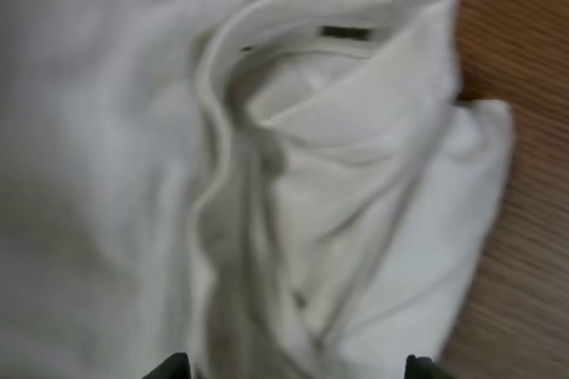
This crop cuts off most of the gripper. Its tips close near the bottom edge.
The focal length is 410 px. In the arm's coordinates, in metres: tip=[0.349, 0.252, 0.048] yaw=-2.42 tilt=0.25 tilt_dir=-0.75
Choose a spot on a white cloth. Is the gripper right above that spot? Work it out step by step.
White cloth: pixel (340, 200)
Where the gripper would land: (311, 297)
Error right in the image ≈ 0.010 m
Error up in the image ≈ 0.034 m
Image right, in the arm's axes = (cos(yaw), sin(yaw)) = (cos(-2.42), sin(-2.42)) = (-0.751, -0.661)
Image up, in the arm's axes = (-sin(yaw), cos(yaw)) = (0.661, -0.751)
Move = error right · image right + error up · image up = 0.010 · (-0.751, -0.661) + 0.034 · (0.661, -0.751) = (0.015, -0.032) m
Goal = tip + move = (0.349, 0.252) + (0.015, -0.032) = (0.364, 0.220) m
Length of the move = √(0.015² + (-0.032)²) = 0.035 m
Lined up (within 0.02 m)? 0.035 ≥ 0.02, so no
